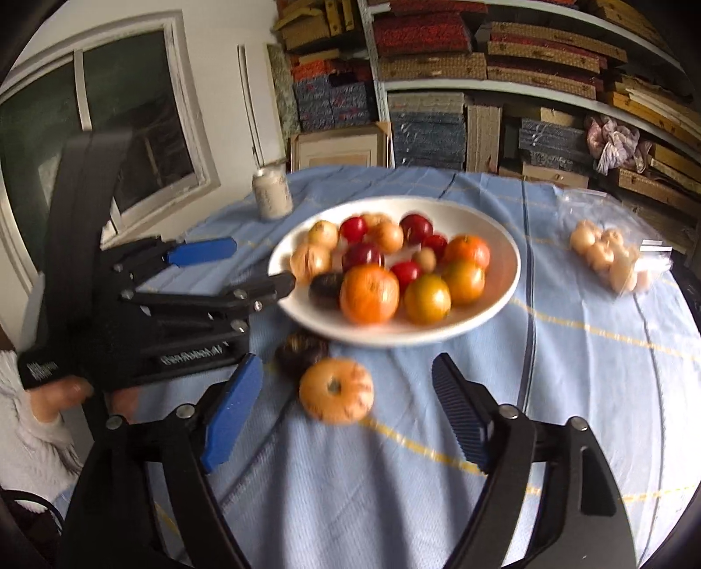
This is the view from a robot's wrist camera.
distance camera the dark purple fruit at pixel (301, 352)
A: 8 in B: 16 in
Answer: A: 8 in
The spot at (312, 484) and the spot at (376, 95): how much farther off is the second one?
A: 71 in B: 39 in
Answer: B: 39 in
How far back from the lens is the pale orange striped fruit at pixel (336, 391)?
A: 6 in B: 3 in C: 4 in
Answer: A: 6 in
Depth check: which is nearer the camera, the spot at (540, 195) or the spot at (295, 269)?
A: the spot at (295, 269) B: the spot at (540, 195)
Answer: A: the spot at (295, 269)
If I drew a straight line from the pale orange striped fruit at pixel (336, 391) to the dark purple fruit at pixel (301, 352), how long would it be? Measure in inches. Roughly is fine.
Answer: 2 in.
What depth does the camera see the spot at (216, 291) at?
A: 19 in B: 12 in
Answer: B: 12 in
